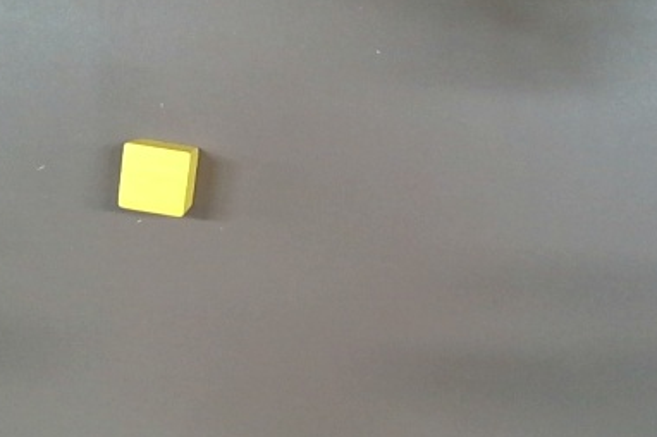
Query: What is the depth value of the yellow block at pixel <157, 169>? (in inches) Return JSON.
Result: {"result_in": 19.3}
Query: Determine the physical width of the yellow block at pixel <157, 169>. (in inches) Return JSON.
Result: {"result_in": 2.1}
